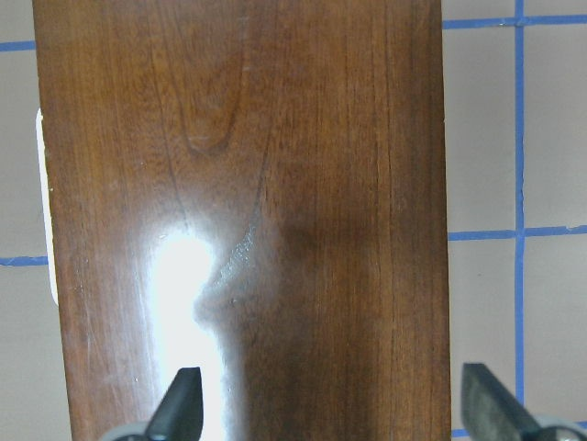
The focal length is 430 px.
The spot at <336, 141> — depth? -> 275 millimetres
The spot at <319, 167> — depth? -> 276 millimetres
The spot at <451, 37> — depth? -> 478 millimetres
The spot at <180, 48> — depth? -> 270 millimetres
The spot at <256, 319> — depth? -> 283 millimetres
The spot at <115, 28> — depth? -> 268 millimetres
